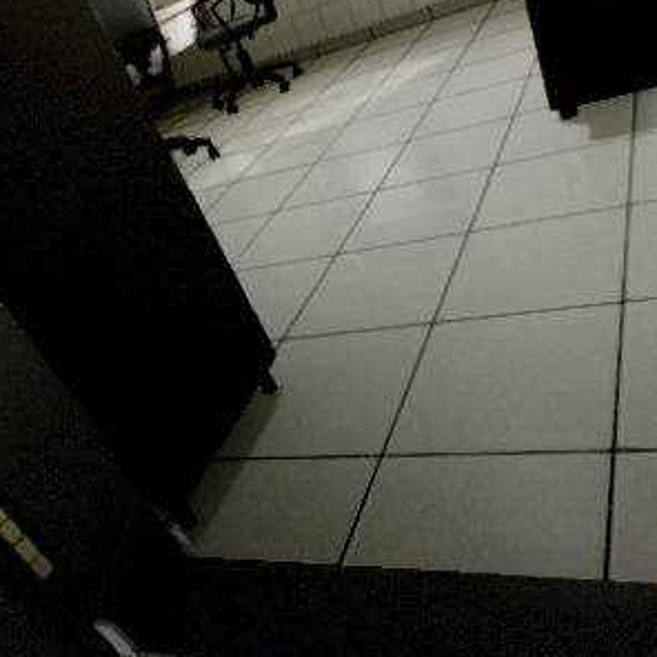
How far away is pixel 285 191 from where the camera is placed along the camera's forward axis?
3.35 m

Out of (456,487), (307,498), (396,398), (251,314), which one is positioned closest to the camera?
(456,487)

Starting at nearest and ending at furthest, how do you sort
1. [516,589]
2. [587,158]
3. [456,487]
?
[516,589] < [456,487] < [587,158]

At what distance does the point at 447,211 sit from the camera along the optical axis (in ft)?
8.23

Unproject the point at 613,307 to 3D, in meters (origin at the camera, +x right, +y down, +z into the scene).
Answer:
(0.71, -0.05, 1.71)

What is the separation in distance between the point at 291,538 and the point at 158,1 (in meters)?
5.71

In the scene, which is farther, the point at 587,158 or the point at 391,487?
the point at 587,158

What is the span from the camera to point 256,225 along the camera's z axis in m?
3.13

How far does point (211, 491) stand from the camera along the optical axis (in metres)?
1.73

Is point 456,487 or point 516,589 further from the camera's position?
point 456,487

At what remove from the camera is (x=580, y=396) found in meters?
1.51

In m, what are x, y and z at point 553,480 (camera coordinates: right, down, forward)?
(0.44, 0.29, 1.35)

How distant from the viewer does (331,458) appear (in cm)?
166

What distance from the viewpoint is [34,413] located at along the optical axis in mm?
1252

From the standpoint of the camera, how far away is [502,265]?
2.07m

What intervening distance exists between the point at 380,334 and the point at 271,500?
24.1 inches

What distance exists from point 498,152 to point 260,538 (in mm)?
1879

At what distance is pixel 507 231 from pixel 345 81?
2.92m

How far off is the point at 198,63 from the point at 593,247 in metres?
5.14

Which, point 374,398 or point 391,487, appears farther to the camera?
point 374,398

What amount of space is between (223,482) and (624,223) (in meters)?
1.32

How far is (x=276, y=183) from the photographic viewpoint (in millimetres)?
3514

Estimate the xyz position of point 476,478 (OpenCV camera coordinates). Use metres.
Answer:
(0.31, 0.31, 1.43)
